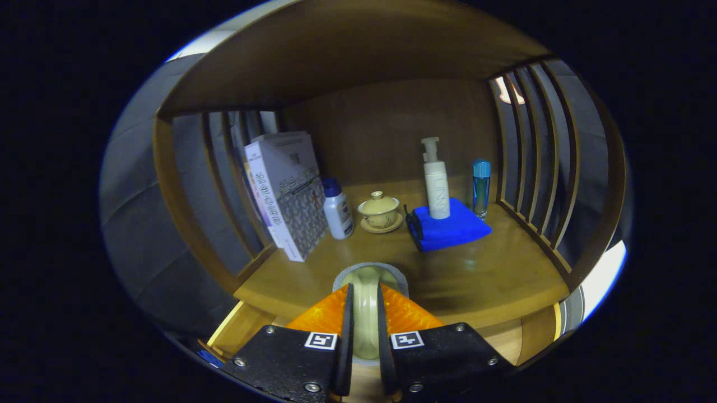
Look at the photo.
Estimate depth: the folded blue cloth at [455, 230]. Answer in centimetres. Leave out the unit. 28.4
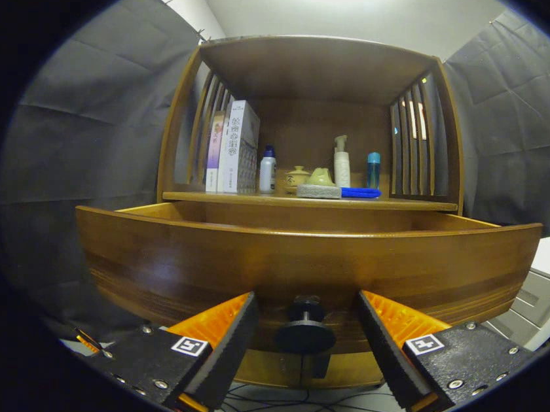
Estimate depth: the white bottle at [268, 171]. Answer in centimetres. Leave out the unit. 52.1
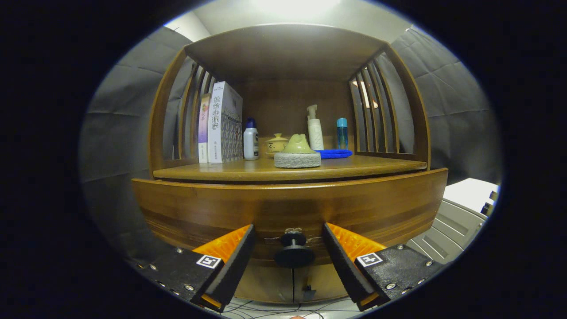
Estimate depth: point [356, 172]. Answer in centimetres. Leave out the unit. 17.6
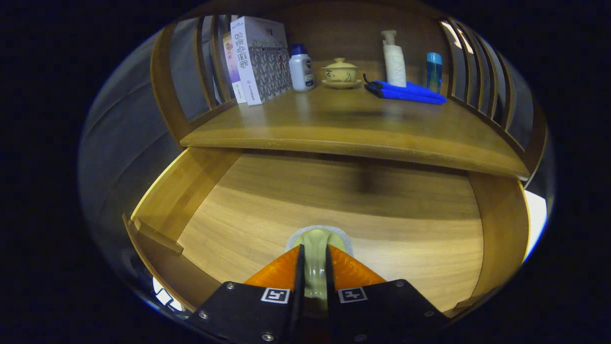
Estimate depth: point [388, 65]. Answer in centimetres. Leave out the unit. 23.7
